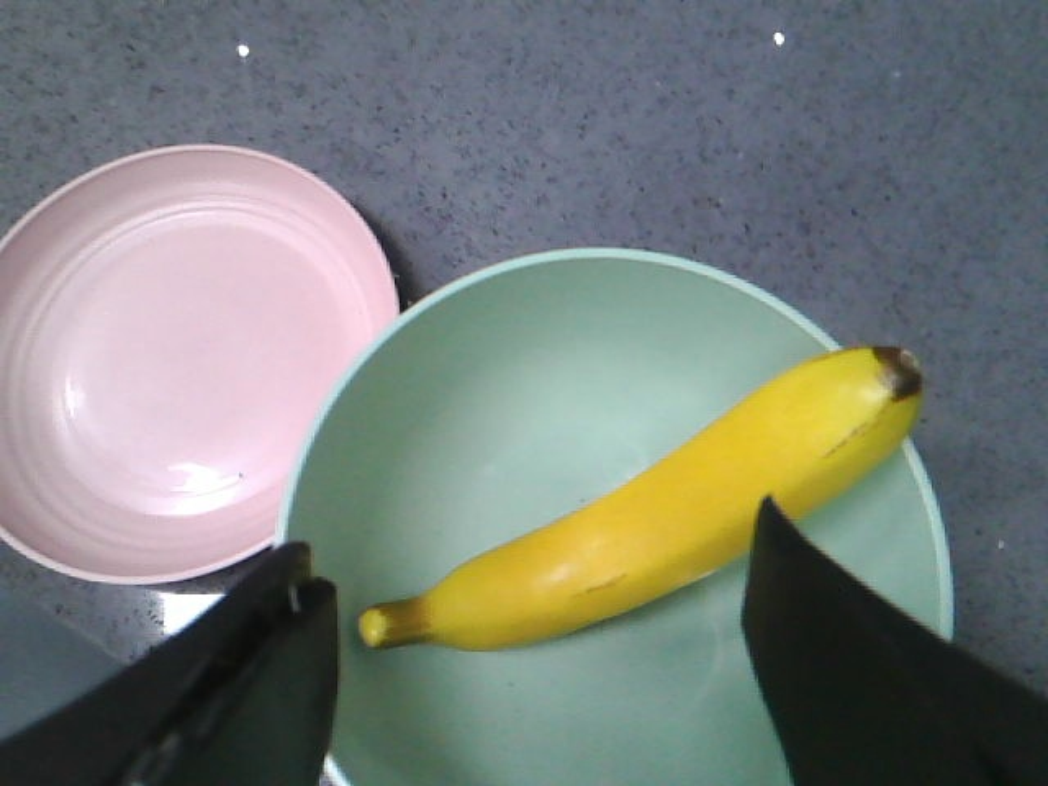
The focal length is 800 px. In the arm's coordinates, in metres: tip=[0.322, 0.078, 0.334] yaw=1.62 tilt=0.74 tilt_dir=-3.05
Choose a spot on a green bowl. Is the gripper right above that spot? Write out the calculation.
Green bowl: pixel (524, 395)
Spot straight below the gripper: (560, 660)
Gap right in the picture ~ -0.010 m
Gap up in the picture ~ 0.097 m
Picture right, in the arm's axes = (cos(yaw), sin(yaw)) = (cos(1.62), sin(1.62)) = (-0.049, 0.999)
Picture up, in the arm's axes = (-sin(yaw), cos(yaw)) = (-0.999, -0.049)
Move = gap right * picture right + gap up * picture up = -0.010 * (-0.049, 0.999) + 0.097 * (-0.999, -0.049) = (-0.096, -0.015) m
Target = tip + move = (0.322, 0.078) + (-0.096, -0.015) = (0.226, 0.063) m
Length of the move = sqrt((-0.096)**2 + (-0.015)**2) = 0.097 m
Lined up (within 0.02 m)? 0.097 >= 0.02, so no
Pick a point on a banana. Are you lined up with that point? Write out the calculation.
Banana: pixel (690, 510)
Spot straight below the gripper: (560, 660)
Gap right in the picture ~ 0.045 m
Gap up in the picture ~ 0.042 m
Picture right, in the arm's axes = (cos(yaw), sin(yaw)) = (cos(1.62), sin(1.62)) = (-0.049, 0.999)
Picture up, in the arm's axes = (-sin(yaw), cos(yaw)) = (-0.999, -0.049)
Move = gap right * picture right + gap up * picture up = 0.045 * (-0.049, 0.999) + 0.042 * (-0.999, -0.049) = (-0.044, 0.043) m
Target = tip + move = (0.322, 0.078) + (-0.044, 0.043) = (0.278, 0.121) m
Length of the move = sqrt((-0.044)**2 + 0.043**2) = 0.062 m
Lined up (within 0.02 m)? 0.062 >= 0.02, so no
